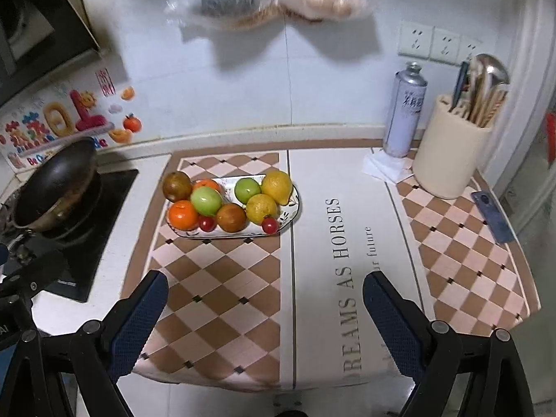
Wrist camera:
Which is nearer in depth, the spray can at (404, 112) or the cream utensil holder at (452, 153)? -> Going with the cream utensil holder.
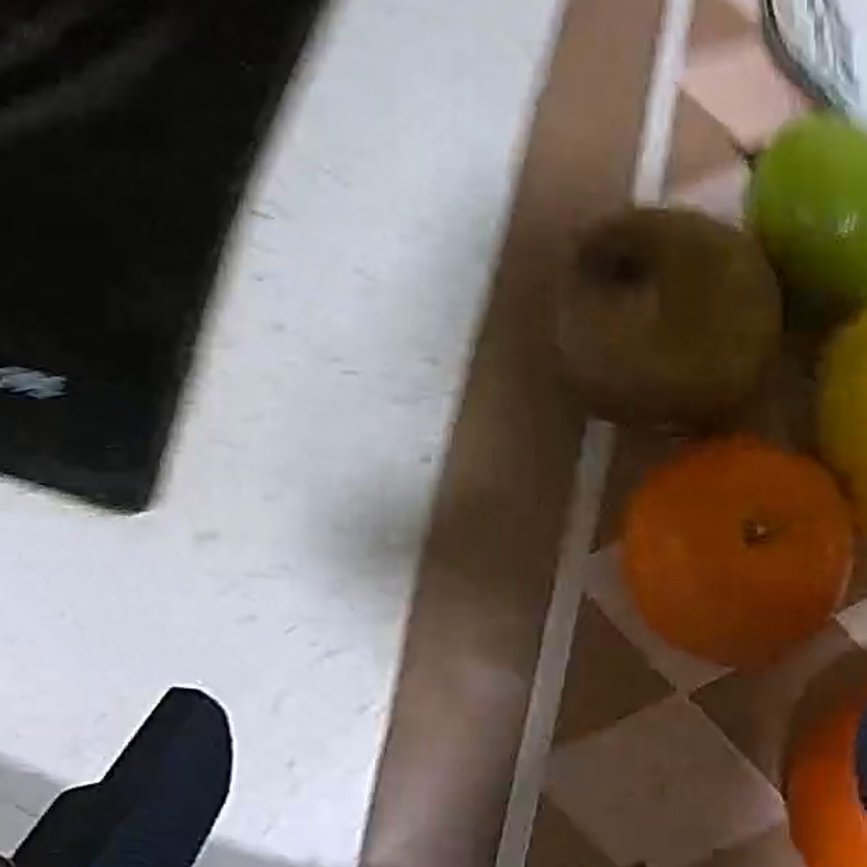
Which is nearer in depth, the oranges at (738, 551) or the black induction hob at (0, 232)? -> Going with the oranges.
